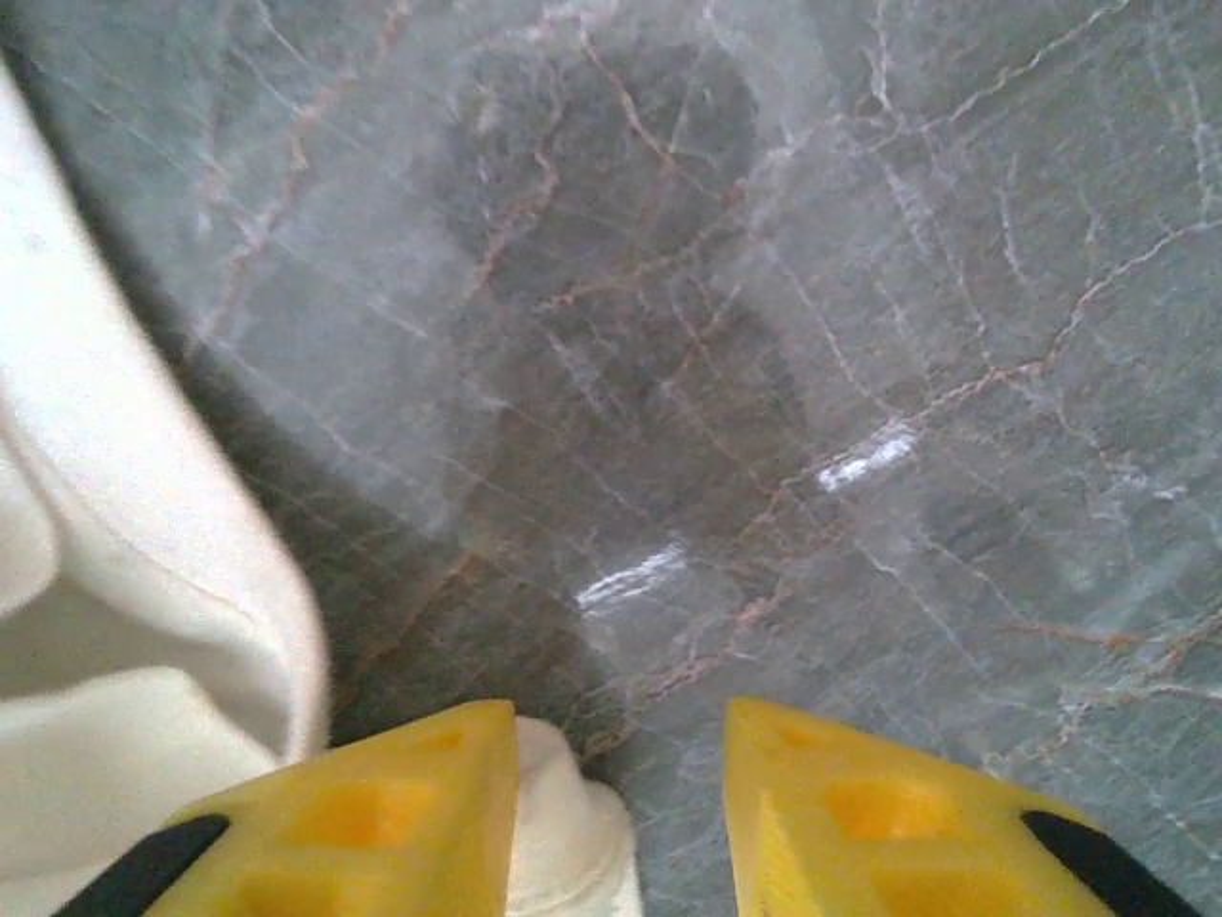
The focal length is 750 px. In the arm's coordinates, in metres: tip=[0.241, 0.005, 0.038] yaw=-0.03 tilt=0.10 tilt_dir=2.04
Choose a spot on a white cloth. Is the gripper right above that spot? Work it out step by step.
White cloth: at (163, 658)
Going straight down, the gripper lands at: (629, 623)
Gap right in the picture ~ -0.068 m
Gap up in the picture ~ -0.001 m
Picture right, in the arm's axes = (cos(yaw), sin(yaw)) = (cos(-0.03), sin(-0.03)) = (1.000, -0.030)
Picture up, in the arm's axes = (-sin(yaw), cos(yaw)) = (0.030, 1.000)
Move = gap right * picture right + gap up * picture up = -0.068 * (1.000, -0.030) + (-0.001) * (0.030, 1.000) = (-0.068, 0.001) m
Goal = tip + move = (0.241, 0.005) + (-0.068, 0.001) = (0.173, 0.006) m
Distance to move = sqrt((-0.068)**2 + 0.001**2) = 0.068 m
Lined up (within 0.02 m)? 0.068 >= 0.02, so no
